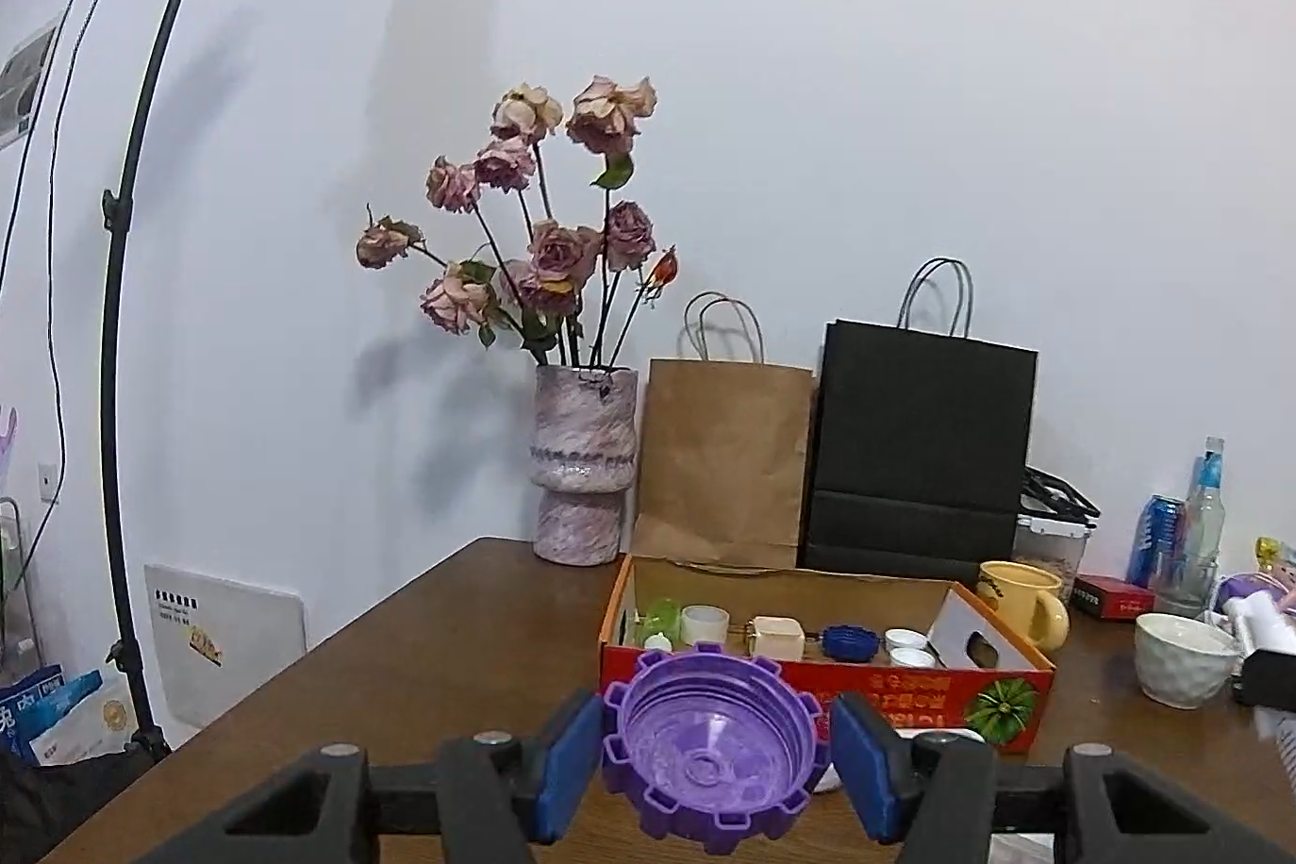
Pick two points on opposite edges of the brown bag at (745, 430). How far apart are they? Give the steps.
Physical span: about 20.9 cm
Edge pixels: (643, 421), (808, 437)
Apparent span = sqrt((808 - 643)^2 + (437 - 421)^2) = 166 px
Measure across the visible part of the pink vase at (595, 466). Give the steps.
Physical span: about 12.5 cm
Edge pixels: (532, 463), (635, 469)
Apparent span = sqrt((635 - 532)^2 + (469 - 463)^2) = 103 px
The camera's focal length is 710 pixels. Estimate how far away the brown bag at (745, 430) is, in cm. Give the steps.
Distance from the camera = focal length * physical span / apparent span = 710 * 20.9 / 166 = 89.4 cm
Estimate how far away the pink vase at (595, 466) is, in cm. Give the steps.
Distance from the camera = focal length * physical span / apparent span = 710 * 12.5 / 103 = 86.2 cm
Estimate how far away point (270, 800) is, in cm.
7.7
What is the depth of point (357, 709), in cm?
45.5
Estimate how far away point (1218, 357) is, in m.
0.84
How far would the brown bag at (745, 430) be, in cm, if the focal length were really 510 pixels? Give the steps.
Distance from the camera = focal length * physical span / apparent span = 510 * 20.9 / 166 = 64.2 cm
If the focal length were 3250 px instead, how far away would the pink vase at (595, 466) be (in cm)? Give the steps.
Distance from the camera = focal length * physical span / apparent span = 3250 * 12.5 / 103 = 394.4 cm
